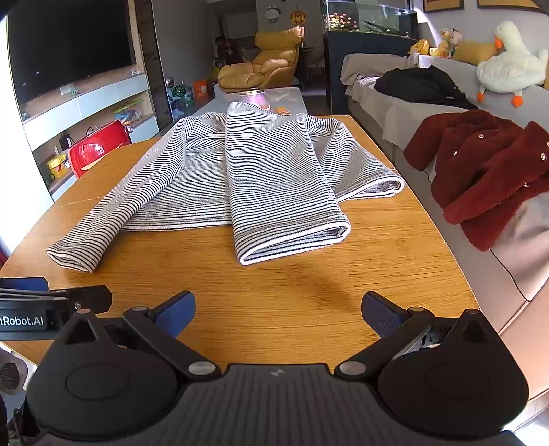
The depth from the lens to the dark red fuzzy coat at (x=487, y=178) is 16.0 in.
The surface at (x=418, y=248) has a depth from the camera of 7.7 in.
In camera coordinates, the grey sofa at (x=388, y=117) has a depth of 45.1 in.
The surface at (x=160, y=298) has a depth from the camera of 7.1 in.
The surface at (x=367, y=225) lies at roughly 8.8 in from the camera.
